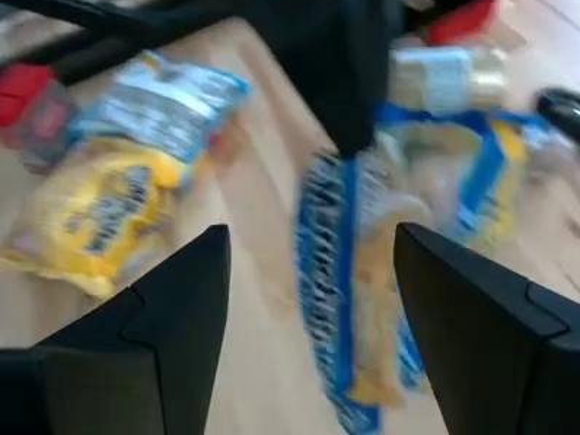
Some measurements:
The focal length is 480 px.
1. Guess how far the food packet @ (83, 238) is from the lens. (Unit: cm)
From where the picture was taken, the food packet @ (83, 238) is about 34.0 cm away.
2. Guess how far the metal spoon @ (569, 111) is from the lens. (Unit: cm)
From where the picture was taken, the metal spoon @ (569, 111) is about 36.6 cm away.
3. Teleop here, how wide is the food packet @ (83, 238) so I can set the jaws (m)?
Measured across, the food packet @ (83, 238) comes to 0.102 m.
